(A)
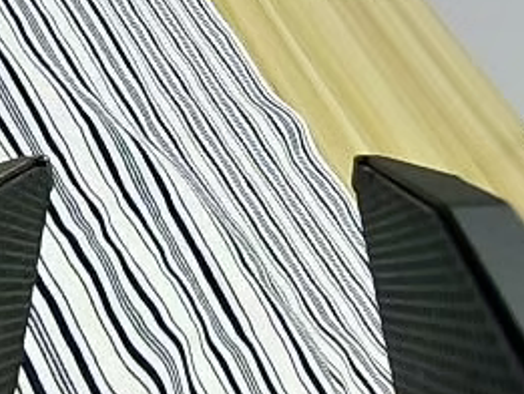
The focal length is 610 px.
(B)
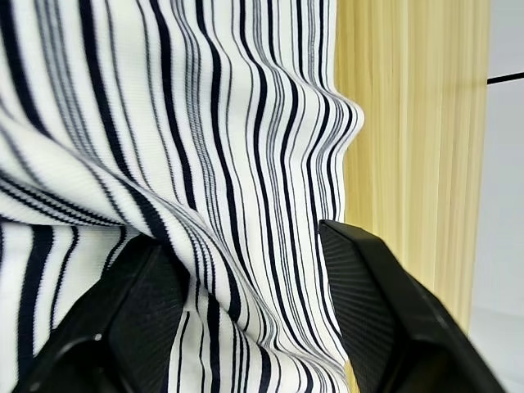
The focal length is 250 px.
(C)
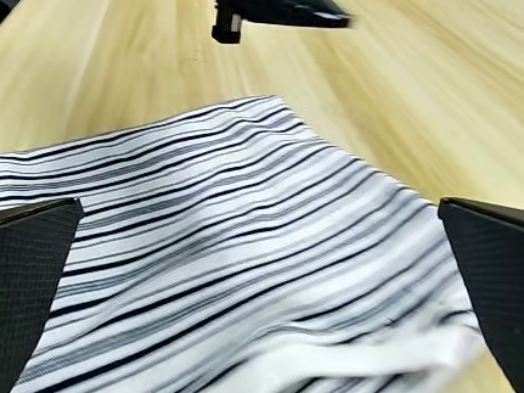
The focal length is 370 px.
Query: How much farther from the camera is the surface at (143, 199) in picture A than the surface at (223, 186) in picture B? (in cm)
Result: 13.6
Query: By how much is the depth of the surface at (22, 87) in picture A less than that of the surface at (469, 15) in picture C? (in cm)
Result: 30.4
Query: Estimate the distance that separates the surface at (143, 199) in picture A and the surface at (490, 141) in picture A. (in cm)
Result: 46.9
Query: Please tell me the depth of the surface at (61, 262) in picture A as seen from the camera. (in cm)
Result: 19.6
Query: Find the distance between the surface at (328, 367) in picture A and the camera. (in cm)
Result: 25.6
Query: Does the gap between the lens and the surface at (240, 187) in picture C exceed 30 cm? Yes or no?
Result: no
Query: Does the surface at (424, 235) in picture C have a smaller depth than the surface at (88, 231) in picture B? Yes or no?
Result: no
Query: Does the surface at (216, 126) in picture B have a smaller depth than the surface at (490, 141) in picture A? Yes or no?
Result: yes
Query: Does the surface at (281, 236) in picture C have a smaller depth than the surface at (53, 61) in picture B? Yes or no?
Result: no
